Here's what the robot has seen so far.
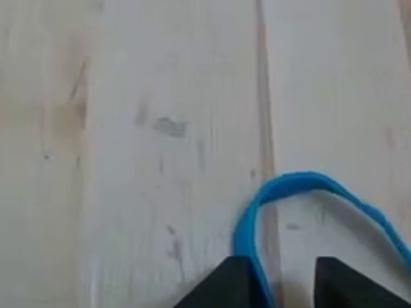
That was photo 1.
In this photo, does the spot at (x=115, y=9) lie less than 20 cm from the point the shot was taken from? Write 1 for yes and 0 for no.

1

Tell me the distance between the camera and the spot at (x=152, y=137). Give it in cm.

11.9 cm

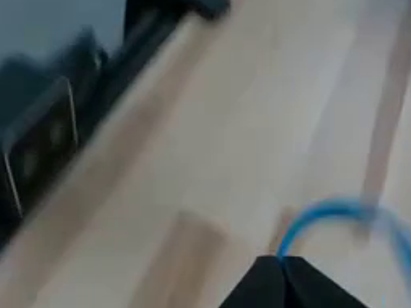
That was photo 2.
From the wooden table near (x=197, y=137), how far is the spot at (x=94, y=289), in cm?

9.5 cm

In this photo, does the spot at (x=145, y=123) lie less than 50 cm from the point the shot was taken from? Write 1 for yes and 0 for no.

1

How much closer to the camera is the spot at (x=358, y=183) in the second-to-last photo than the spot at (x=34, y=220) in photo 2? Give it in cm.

9.4 cm

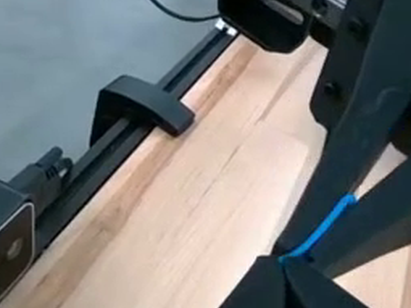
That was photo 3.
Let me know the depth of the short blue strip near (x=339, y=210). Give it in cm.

11.2 cm

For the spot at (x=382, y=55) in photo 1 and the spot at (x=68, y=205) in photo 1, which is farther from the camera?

The spot at (x=382, y=55) in photo 1

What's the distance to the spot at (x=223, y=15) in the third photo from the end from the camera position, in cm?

13.8 cm

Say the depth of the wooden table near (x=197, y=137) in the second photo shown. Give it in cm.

26.8 cm

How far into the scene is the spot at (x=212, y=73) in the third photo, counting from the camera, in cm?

41.8 cm

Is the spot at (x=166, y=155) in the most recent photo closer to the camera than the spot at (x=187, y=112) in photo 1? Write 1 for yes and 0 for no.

0

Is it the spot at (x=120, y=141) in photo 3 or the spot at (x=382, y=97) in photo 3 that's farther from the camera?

The spot at (x=120, y=141) in photo 3

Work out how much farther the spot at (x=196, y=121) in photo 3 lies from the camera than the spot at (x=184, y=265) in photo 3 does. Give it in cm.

9.1 cm

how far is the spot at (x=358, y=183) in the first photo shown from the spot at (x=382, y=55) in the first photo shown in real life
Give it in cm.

4.1 cm

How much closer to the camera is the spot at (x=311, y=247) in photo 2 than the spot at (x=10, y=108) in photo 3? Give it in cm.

129.1 cm

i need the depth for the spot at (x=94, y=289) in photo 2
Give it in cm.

20.7 cm

